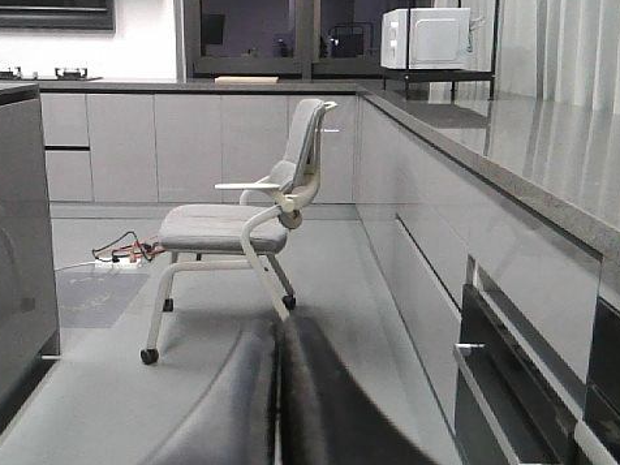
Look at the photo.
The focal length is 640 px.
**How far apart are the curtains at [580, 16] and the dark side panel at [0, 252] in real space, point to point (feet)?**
roughly 6.8 ft

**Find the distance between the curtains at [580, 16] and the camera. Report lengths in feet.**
roughly 7.7 ft

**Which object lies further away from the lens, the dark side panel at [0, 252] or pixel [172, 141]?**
pixel [172, 141]

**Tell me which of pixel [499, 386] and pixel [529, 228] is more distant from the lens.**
pixel [499, 386]

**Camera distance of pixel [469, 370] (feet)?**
roughly 4.5 ft

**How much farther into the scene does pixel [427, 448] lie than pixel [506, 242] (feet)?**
roughly 1.8 ft

